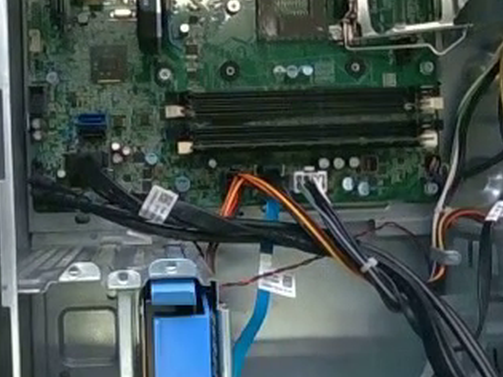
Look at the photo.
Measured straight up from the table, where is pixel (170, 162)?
about 2.2cm
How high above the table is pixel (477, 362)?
about 10.9cm
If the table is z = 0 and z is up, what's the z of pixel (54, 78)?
about 2.2cm
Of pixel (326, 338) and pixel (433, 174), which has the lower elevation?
pixel (326, 338)
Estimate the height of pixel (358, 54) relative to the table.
about 2.2cm
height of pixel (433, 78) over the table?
about 2.3cm
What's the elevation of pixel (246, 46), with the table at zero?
about 2.1cm
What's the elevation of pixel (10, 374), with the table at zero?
about 17.0cm
